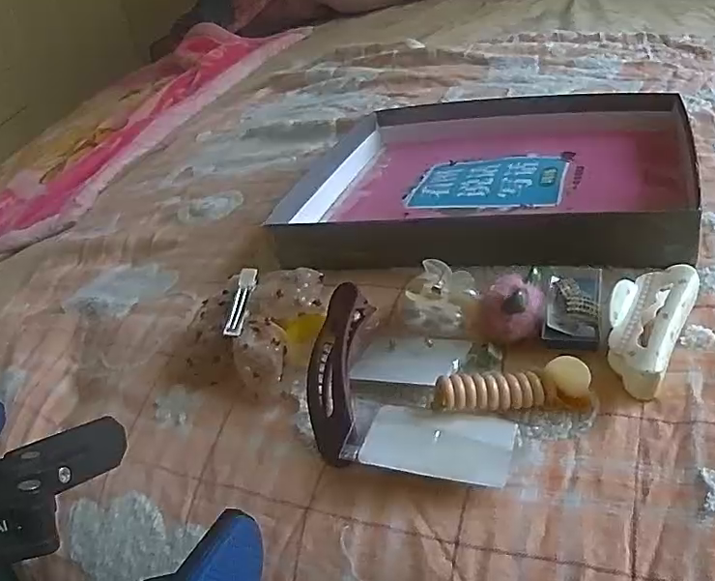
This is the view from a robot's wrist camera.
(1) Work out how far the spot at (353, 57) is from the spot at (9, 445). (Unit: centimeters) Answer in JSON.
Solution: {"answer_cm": 79.3}
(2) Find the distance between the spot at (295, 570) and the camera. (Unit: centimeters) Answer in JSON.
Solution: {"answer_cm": 25.8}
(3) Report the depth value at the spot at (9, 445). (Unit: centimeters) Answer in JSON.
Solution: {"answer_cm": 40.4}
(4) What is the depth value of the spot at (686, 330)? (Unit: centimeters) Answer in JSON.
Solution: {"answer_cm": 28.4}
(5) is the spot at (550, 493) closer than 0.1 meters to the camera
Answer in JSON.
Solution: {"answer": false}
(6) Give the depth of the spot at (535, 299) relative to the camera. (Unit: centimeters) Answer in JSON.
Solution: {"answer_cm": 30.8}
